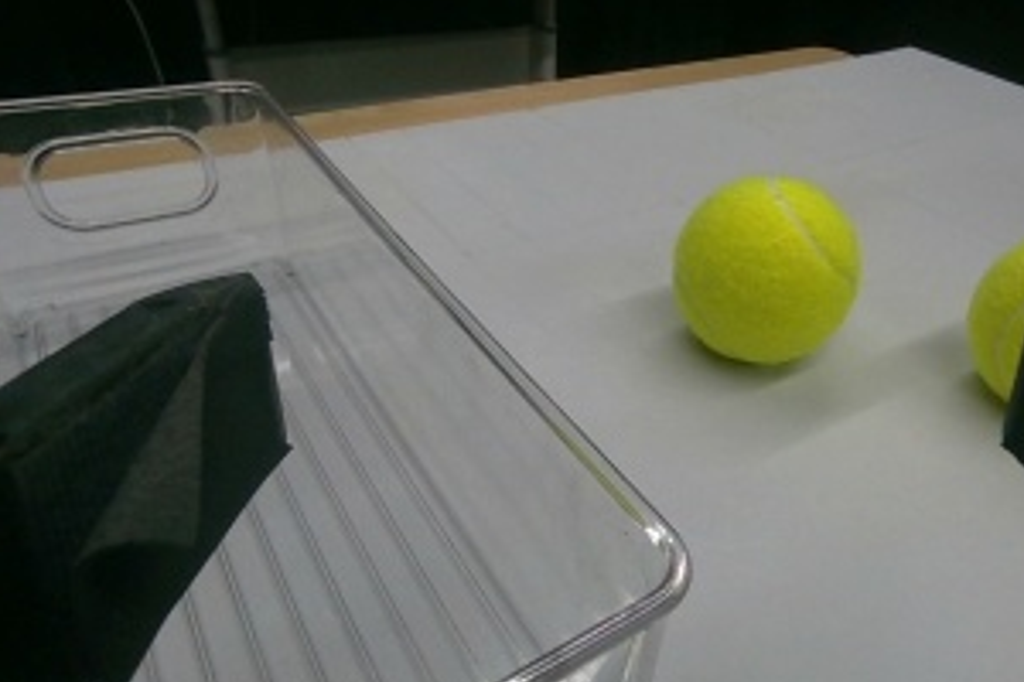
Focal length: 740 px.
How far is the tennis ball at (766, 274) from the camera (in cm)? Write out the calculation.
Physical size ~ 6.3 cm
Edges: (766, 179), (766, 363)
Apparent size = 363 - 179 = 184 px
Depth = focal length * physical size / apparent size = 740 * 6.3 / 184 = 25.3 cm
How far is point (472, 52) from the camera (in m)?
1.732
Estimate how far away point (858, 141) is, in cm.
48.3
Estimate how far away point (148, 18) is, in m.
1.321
